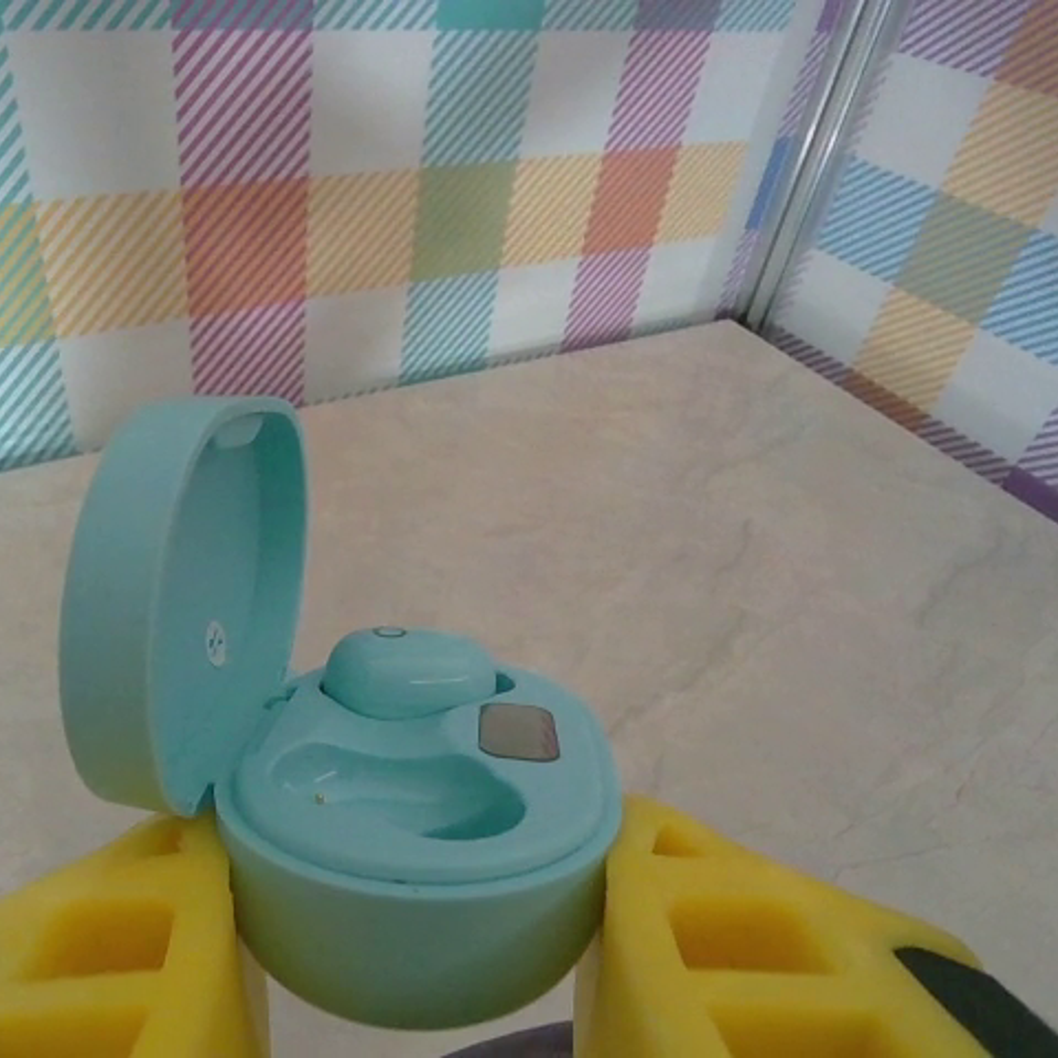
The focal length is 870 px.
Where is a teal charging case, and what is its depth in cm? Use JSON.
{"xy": [415, 794], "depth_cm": 8.6}
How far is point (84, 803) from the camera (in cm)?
39.2
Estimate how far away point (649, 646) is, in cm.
50.8
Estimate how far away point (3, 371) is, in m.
0.542
